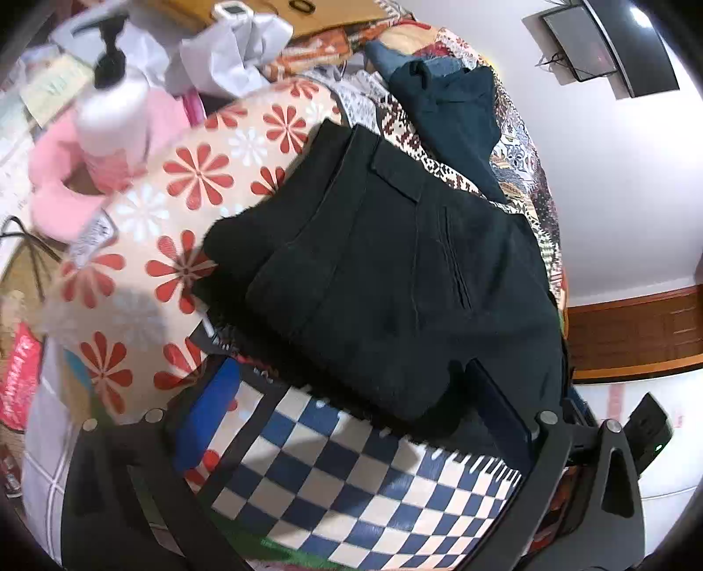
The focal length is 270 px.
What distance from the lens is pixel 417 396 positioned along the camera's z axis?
103 mm

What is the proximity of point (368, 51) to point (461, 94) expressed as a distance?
0.606ft

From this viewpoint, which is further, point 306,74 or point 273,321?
point 306,74

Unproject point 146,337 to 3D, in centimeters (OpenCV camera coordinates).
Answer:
(-8.7, 2.3, 8.8)

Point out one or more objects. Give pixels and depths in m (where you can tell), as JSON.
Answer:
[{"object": "pump bottle", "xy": [114, 110]}, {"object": "blue checked cloth", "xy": [360, 475], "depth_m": 0.092}, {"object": "floral cushion", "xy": [185, 185], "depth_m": 0.120}]

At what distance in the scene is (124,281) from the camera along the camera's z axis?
0.301 ft

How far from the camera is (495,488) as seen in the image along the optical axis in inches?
4.23

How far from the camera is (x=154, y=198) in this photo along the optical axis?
108 millimetres

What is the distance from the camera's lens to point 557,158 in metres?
1.162

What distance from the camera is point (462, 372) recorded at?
11.4 cm

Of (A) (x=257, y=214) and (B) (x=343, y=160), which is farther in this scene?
(B) (x=343, y=160)

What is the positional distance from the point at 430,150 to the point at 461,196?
142mm

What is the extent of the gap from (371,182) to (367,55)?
0.261 m

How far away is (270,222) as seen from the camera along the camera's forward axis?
120 millimetres

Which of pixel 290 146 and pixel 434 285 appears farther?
pixel 290 146

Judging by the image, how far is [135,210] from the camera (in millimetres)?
102

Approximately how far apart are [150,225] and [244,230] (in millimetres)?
55

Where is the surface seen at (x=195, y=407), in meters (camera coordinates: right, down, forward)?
(-0.050, 0.039, 0.068)
